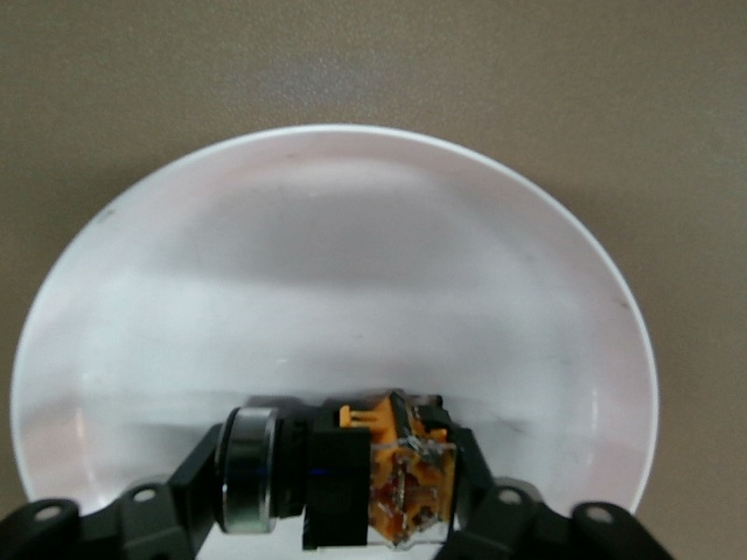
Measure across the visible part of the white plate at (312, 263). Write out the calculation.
Real size ~ 16.1 cm
Edges: (28, 317), (641, 318)
Apparent size = sqrt((641 - 28)**2 + (318 - 317)**2) = 613 px
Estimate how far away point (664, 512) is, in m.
0.164
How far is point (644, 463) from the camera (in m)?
0.133
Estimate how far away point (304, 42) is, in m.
0.121
